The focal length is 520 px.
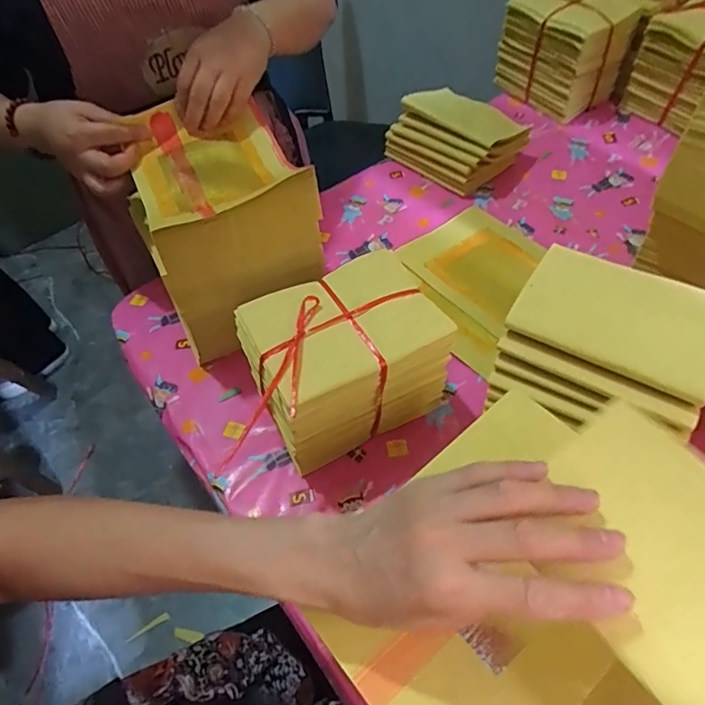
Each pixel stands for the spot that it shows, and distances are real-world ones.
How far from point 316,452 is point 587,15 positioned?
752mm

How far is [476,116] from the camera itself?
0.772m

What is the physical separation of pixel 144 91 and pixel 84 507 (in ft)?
2.193

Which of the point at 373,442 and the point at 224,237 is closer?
the point at 224,237

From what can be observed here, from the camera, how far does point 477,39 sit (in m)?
1.717

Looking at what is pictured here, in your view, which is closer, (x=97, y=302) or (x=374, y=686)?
(x=374, y=686)

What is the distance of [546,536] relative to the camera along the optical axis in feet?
0.818

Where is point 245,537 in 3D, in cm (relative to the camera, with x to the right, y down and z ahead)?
(-6.2, 10.7, 30.1)

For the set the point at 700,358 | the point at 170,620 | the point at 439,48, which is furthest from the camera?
the point at 439,48

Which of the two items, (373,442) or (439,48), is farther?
(439,48)

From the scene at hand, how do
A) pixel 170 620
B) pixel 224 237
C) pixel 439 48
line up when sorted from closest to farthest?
pixel 224 237, pixel 170 620, pixel 439 48

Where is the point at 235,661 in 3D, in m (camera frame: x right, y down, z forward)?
(-0.124, 0.326, 0.550)

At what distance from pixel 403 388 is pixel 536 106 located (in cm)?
62.8

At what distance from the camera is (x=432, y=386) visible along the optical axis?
1.662ft

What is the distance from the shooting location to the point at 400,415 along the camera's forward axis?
1.706ft

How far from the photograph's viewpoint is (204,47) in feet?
1.761

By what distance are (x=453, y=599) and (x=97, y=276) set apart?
1913mm

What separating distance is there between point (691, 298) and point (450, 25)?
1.565 meters

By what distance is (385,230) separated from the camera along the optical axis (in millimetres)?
723

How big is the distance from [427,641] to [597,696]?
13.3 cm

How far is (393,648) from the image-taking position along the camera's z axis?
1.045 ft

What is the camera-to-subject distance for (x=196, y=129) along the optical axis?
562mm

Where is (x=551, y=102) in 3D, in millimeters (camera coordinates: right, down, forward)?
(314, -395, 830)
